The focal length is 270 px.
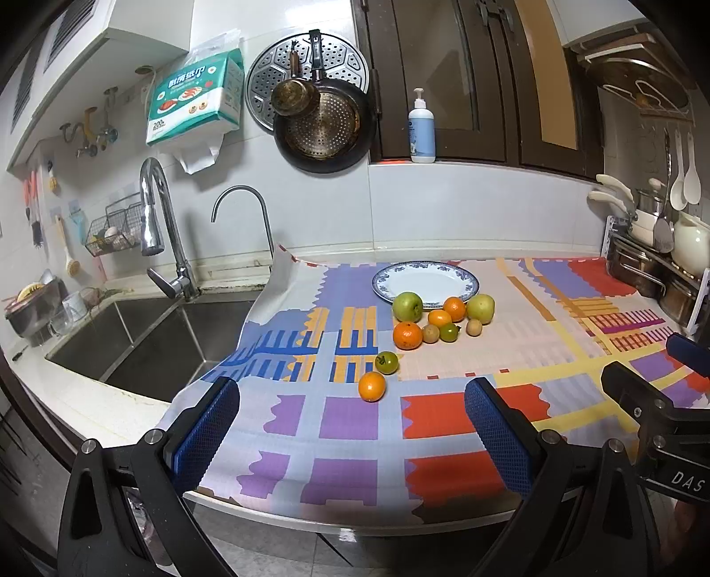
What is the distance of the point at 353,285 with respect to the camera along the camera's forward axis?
0.579 metres

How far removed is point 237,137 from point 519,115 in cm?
73.2

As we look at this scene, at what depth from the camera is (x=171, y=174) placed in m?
0.579

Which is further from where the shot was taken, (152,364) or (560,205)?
(560,205)

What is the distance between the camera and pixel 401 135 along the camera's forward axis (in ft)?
1.883

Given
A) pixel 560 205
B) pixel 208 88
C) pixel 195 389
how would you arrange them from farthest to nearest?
1. pixel 560 205
2. pixel 208 88
3. pixel 195 389

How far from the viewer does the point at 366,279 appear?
60.1cm

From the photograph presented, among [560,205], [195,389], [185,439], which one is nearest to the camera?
[185,439]

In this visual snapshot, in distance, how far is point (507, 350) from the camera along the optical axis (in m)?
0.346

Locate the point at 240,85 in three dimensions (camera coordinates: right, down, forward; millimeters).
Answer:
(-262, -507, 451)

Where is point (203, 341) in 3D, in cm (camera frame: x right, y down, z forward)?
(-41.3, 11.0, 67.6)

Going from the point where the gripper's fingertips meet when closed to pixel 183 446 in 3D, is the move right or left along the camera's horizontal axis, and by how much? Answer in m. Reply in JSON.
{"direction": "left", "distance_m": 0.050}

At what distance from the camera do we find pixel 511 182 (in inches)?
21.10

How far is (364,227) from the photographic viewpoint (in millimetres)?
633

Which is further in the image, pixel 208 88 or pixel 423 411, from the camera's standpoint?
pixel 208 88

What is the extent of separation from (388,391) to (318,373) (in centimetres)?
9.7

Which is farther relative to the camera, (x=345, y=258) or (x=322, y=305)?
(x=345, y=258)

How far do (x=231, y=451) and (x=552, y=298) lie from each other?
23.88 inches

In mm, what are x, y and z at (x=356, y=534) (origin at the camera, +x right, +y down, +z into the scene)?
(4, 200, 170)

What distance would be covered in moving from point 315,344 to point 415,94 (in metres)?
0.633

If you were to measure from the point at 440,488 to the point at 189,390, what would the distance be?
34.6cm

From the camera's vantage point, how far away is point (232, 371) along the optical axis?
39.6cm

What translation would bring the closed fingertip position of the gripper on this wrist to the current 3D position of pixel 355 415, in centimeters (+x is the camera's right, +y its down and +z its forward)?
(0.5, 9.1, 15.3)

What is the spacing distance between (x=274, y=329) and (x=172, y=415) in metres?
0.227

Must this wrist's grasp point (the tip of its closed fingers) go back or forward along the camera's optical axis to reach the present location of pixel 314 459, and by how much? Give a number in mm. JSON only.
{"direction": "forward", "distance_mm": 105}

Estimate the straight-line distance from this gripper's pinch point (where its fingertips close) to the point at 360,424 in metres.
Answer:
0.171

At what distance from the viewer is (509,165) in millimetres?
572
